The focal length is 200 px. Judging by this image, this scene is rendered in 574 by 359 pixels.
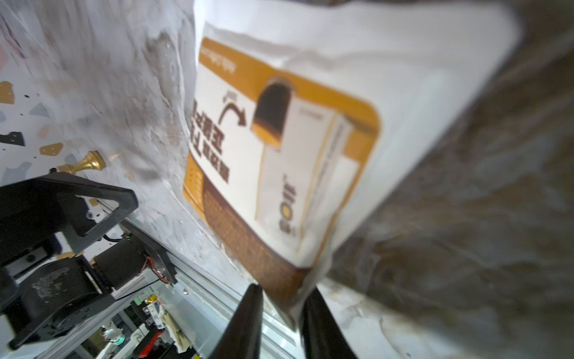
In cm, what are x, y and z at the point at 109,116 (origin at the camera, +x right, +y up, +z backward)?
(-16.9, 5.6, -19.6)

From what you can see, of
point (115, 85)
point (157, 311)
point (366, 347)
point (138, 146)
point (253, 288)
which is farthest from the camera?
point (157, 311)

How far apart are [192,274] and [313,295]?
23.7cm

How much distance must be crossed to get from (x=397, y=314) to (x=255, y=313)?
0.060m

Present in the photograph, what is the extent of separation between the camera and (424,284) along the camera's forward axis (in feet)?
0.232

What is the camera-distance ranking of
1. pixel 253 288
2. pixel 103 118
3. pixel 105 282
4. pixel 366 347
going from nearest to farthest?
pixel 253 288 → pixel 366 347 → pixel 103 118 → pixel 105 282

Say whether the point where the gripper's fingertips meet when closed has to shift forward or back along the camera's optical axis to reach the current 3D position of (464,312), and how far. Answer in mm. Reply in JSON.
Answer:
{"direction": "back", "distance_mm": 29}

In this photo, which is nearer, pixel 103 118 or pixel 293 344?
pixel 293 344

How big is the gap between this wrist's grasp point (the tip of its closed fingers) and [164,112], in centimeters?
12.3

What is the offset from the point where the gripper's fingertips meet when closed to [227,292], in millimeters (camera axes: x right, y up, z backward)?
(-58, -59, -113)

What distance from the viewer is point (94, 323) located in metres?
0.554

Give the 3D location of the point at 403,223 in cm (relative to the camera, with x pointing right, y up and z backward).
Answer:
(4.0, -1.4, -6.6)

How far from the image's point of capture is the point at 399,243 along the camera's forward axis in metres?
0.070

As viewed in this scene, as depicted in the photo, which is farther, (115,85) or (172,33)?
(115,85)

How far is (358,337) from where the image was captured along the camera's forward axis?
10.7 centimetres

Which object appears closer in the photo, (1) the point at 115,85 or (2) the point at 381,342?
(2) the point at 381,342

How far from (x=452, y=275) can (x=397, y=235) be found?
0.061 ft

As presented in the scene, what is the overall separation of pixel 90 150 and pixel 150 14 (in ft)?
1.081

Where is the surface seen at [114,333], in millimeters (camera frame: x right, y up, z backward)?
(-814, -698, -968)

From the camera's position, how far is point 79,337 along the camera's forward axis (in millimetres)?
531

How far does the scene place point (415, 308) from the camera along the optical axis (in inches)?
3.05

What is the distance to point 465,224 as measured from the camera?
5.6 centimetres

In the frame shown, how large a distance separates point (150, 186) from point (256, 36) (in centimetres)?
20.8

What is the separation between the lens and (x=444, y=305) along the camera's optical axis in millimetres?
70

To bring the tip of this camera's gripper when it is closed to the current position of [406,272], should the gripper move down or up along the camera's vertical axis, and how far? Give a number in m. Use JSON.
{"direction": "up", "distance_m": 0.019}

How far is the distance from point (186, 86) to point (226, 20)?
0.047 metres

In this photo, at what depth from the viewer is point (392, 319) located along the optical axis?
8.8cm
